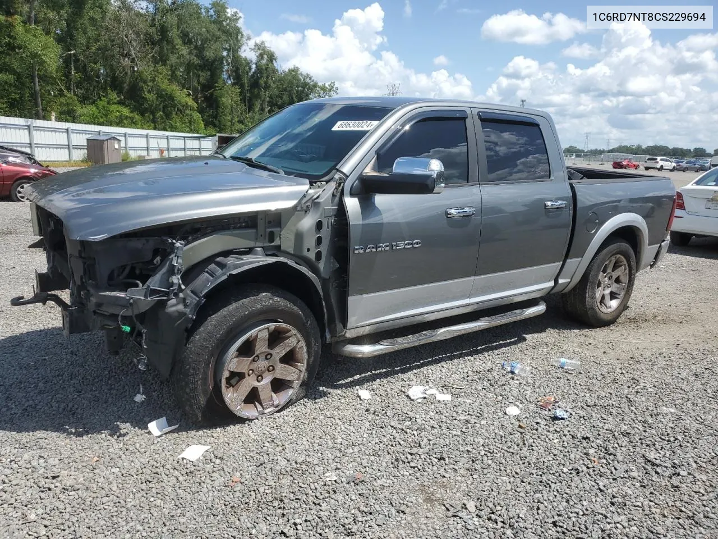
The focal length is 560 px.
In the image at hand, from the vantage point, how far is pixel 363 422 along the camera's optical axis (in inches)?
142

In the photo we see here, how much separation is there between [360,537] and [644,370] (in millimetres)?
3148

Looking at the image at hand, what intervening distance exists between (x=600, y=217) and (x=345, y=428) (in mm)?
3189

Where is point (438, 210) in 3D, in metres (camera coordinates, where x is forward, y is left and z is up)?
(3.96, -0.56, 0.42)

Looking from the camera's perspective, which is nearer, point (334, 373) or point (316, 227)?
point (316, 227)

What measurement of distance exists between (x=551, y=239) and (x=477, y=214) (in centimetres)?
98

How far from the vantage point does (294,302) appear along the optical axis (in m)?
3.50

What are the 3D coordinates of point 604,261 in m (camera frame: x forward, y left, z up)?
(5.36, -2.36, 0.08)

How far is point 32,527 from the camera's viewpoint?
2531 mm

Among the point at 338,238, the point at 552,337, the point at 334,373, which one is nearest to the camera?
the point at 338,238

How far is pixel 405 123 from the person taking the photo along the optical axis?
394 centimetres

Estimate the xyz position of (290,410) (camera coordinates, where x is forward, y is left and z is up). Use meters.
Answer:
(3.67, 0.45, -0.93)

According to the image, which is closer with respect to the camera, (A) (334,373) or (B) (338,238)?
(B) (338,238)

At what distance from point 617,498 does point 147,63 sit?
58946 millimetres

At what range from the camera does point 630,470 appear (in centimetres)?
319

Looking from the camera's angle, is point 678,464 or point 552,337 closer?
point 678,464

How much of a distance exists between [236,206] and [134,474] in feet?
5.01

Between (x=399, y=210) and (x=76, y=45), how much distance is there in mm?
55447

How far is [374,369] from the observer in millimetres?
4418

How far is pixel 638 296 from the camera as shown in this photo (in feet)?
23.0

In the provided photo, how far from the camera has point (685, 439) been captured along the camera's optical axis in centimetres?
355

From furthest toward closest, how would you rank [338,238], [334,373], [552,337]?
[552,337]
[334,373]
[338,238]

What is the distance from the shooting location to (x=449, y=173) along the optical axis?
4.13m
